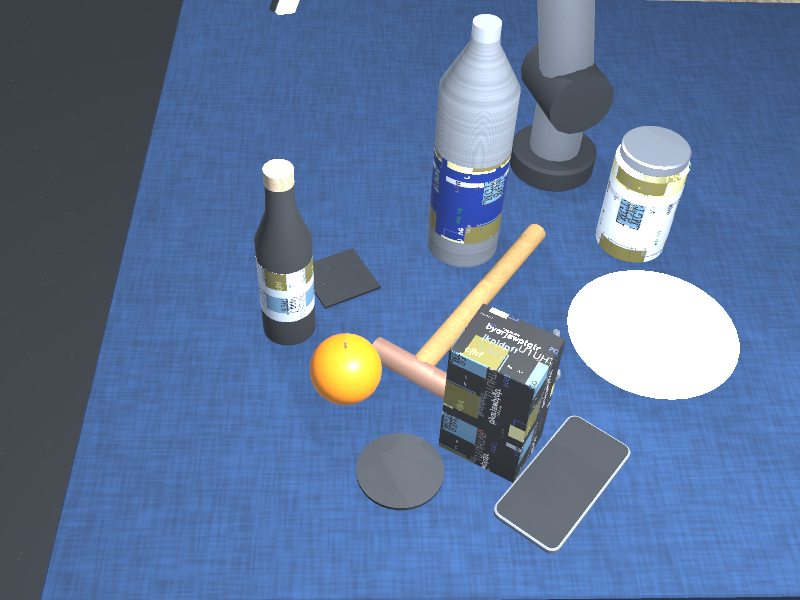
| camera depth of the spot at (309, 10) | 1.57 m |
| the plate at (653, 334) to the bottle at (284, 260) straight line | 0.44 m |
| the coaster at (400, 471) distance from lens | 0.97 m |
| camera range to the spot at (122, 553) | 0.90 m |
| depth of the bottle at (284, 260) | 0.99 m |
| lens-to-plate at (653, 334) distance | 1.11 m |
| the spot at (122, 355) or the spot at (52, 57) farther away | the spot at (52, 57) |
